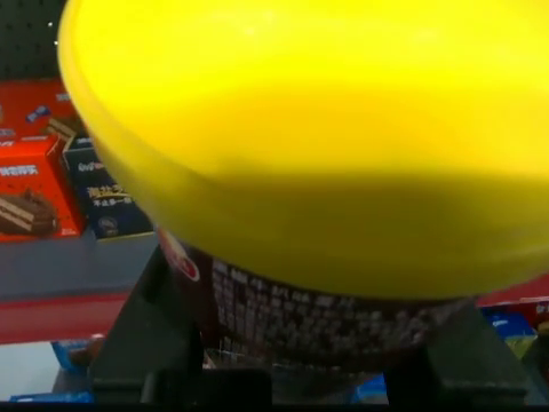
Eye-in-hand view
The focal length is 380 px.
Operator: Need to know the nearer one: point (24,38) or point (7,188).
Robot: Should be point (7,188).
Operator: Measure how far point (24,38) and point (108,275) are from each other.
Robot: 13.2 inches or so.
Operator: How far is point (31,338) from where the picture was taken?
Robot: The depth is 13.0 inches.
